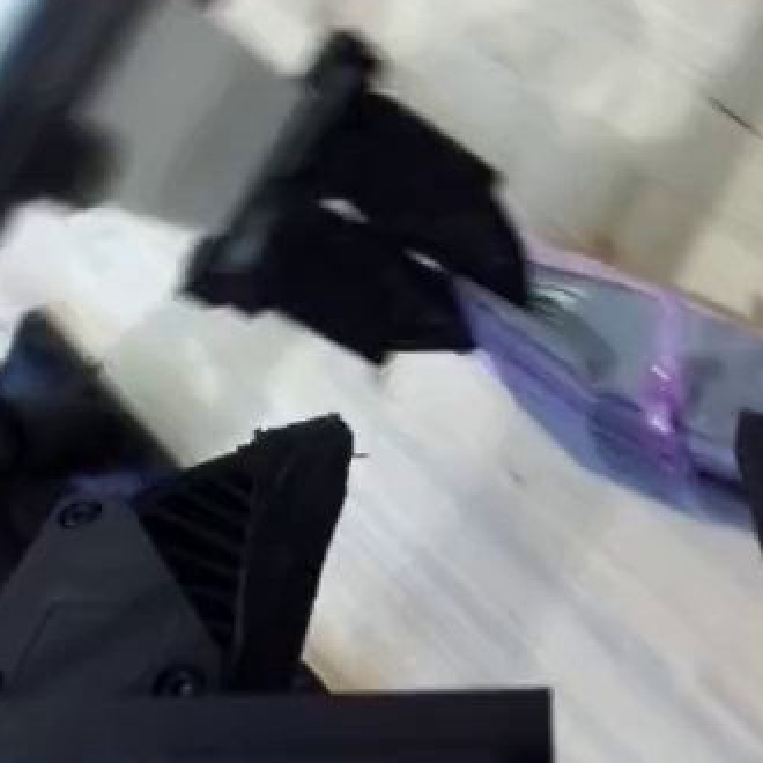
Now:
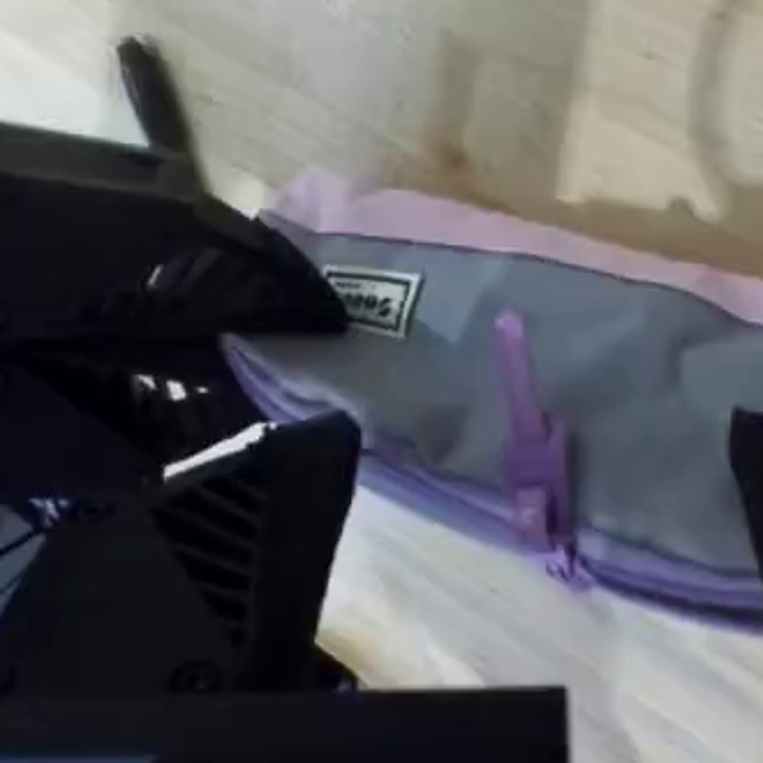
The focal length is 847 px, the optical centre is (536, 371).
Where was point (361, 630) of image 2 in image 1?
[367, 656]
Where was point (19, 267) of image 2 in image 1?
[396, 171]
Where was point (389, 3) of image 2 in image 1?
[595, 140]
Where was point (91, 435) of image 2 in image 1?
[375, 299]
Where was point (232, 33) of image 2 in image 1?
[470, 137]
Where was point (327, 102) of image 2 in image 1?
[523, 195]
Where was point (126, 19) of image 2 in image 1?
hidden
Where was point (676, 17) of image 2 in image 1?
out of view
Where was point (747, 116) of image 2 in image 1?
out of view
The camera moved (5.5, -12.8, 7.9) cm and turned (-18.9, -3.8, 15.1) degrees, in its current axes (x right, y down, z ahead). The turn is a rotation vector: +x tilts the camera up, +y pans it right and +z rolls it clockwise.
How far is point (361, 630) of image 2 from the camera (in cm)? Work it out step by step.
Match in image 1: (367, 656)
Lens distortion: small
With the camera's turn undone = (367, 656) rotated by (18.9, 3.8, -15.1) degrees = (472, 393)
Disparity in y = 393 − 630 = -237 px
Pixels from centre = 393 − 371 = 22 px
Depth = (focal length × move down − pixels from centre × move ahead) ÷ disparity = (847 × (-12.8) − 22 × 7.9) ÷ (-237) = (-10841.6 − 173.8) ÷ (-237) = -11015.4 ÷ (-237) = 46.5 cm
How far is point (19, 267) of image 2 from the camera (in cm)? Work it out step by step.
Match in image 1: (396, 171)
Lens distortion: small
With the camera's turn undone = (396, 171) rotated by (18.9, 3.8, -15.1) degrees = (345, -109)
Disparity in y = -109 − 267 = -376 px
Pixels from centre = -109 − 371 = -480 px
Depth = (focal length × move down − pixels from centre × move ahead) ÷ disparity = (847 × (-12.8) − (-480) × 7.9) ÷ (-376) = (-10841.6 − (-3792)) ÷ (-376) = -7049.6 ÷ (-376) = 18.7 cm
